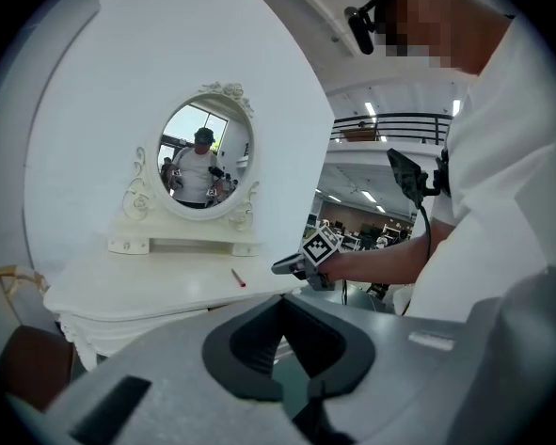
- Compare the depth of the spot at pixel (379, 151) and the spot at pixel (340, 211); which is closer to the camera?
- The spot at pixel (379, 151).
- Range to the spot at pixel (383, 157) (meters)? Roughly is fine.
- Approx. 2.4 m.
- Find the depth of the pen. Report lengths in meters. Roughly is fine.
- Approx. 0.5 m.
